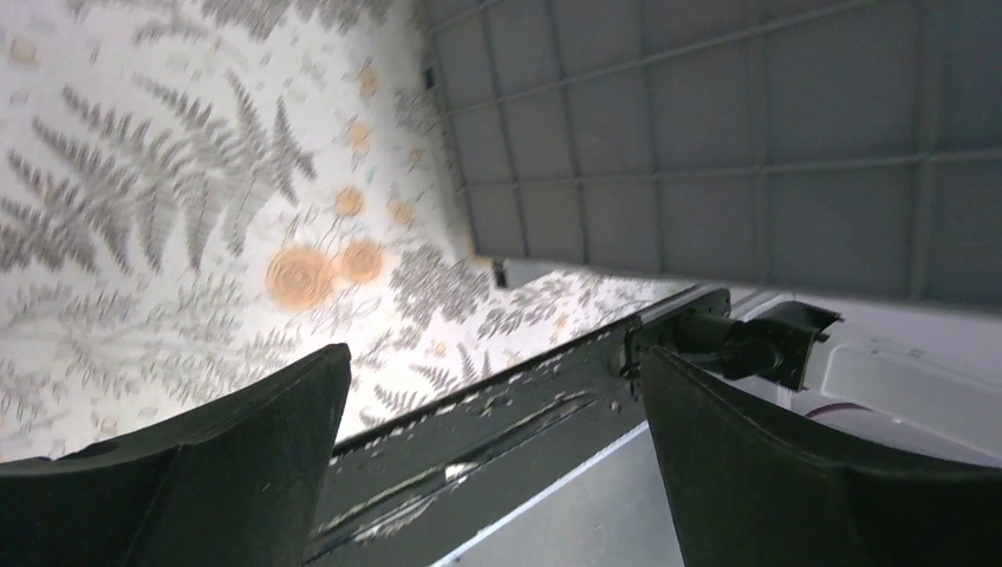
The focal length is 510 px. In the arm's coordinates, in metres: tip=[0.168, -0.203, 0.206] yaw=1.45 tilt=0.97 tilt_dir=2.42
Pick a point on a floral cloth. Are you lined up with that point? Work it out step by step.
Floral cloth: pixel (234, 230)
Spot straight below the gripper: (286, 287)
Gap right in the picture ≈ -0.027 m
Gap up in the picture ≈ 0.034 m
Picture right, in the arm's axes = (cos(yaw), sin(yaw)) = (cos(1.45), sin(1.45)) = (0.121, 0.993)
Picture up, in the arm's axes = (-sin(yaw), cos(yaw)) = (-0.993, 0.121)
Move = gap right × picture right + gap up × picture up = -0.027 × (0.121, 0.993) + 0.034 × (-0.993, 0.121) = (-0.037, -0.023) m
New position = tip + move = (0.168, -0.203) + (-0.037, -0.023) = (0.131, -0.226) m
Distance to move = √((-0.037)² + (-0.023)²) = 0.044 m
Lined up (within 0.02 m)? 0.044 ≥ 0.02, so no
